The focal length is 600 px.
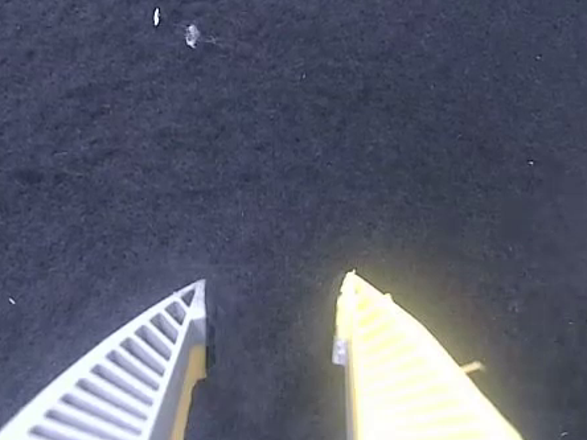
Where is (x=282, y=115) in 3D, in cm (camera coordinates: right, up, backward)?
(-0.4, 3.8, -22.0)

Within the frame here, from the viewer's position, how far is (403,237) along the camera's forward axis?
0.205 metres

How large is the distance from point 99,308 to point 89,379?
79 millimetres

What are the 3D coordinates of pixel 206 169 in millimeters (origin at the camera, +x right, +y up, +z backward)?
(-30, 17, -204)

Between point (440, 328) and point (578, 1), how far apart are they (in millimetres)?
181

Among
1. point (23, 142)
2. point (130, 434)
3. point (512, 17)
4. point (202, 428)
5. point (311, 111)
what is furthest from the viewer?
point (512, 17)

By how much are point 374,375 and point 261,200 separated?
104mm

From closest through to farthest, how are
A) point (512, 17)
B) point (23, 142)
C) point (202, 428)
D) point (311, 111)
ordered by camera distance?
point (202, 428) → point (23, 142) → point (311, 111) → point (512, 17)

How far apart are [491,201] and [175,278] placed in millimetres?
115

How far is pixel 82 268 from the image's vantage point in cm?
18.1

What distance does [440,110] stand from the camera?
23.4cm

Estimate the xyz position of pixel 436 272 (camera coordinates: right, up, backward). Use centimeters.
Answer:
(4.7, -1.7, -20.1)

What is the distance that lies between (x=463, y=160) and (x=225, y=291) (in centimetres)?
10.3

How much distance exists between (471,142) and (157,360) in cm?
16.2

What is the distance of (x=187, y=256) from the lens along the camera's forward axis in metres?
0.188

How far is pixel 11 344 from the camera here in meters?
0.168

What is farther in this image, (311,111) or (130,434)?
(311,111)

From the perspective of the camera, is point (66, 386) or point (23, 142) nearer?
point (66, 386)

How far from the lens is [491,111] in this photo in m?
0.238

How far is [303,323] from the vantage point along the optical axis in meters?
0.185

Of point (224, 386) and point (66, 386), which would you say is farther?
point (224, 386)

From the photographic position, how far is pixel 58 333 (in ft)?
0.562

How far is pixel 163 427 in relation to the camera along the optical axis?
99 millimetres
